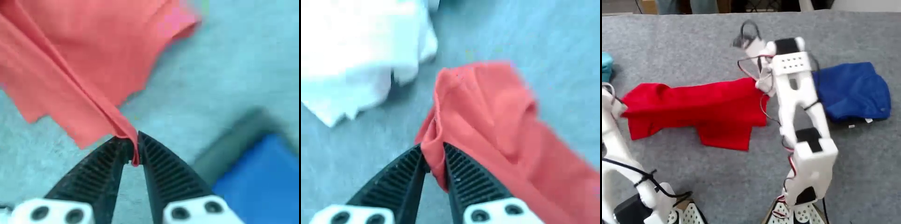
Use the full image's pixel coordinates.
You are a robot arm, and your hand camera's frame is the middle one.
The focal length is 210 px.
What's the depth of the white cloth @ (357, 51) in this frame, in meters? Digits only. 0.168
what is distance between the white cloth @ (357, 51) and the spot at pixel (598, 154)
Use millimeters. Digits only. 306
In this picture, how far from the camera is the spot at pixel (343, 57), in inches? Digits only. 6.6
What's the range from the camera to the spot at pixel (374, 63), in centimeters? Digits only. 16.9
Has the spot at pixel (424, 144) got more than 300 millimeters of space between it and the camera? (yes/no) No.
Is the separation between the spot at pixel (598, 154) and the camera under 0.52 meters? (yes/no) Yes.
